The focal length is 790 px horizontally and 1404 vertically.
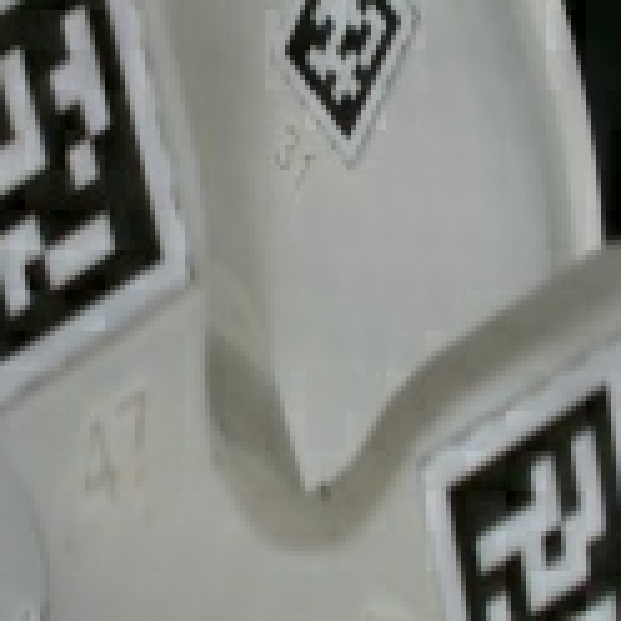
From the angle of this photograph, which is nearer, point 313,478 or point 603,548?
point 603,548

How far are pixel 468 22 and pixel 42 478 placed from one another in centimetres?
14.1

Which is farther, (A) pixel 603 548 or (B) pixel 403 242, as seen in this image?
(B) pixel 403 242

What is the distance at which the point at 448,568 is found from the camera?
0.10 m

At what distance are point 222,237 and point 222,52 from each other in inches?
1.00

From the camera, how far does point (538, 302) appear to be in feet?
0.34

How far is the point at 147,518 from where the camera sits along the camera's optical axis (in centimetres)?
9.1

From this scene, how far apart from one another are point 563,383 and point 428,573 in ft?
0.07

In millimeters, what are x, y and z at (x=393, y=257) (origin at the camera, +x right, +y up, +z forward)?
(21, 7, 205)

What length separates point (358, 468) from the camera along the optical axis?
104 millimetres

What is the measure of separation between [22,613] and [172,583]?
0.12m

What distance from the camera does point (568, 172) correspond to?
0.20m

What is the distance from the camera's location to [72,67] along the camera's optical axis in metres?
0.09

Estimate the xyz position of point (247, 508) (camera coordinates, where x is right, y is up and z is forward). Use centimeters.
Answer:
(-0.7, -1.3, 9.4)

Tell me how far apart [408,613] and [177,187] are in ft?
0.13

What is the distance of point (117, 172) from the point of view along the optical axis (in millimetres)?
87

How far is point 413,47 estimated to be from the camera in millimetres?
200

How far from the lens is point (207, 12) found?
0.19 m

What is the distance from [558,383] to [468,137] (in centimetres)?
11.1

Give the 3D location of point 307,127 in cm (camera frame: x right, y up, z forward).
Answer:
(-0.1, 2.6, 19.8)
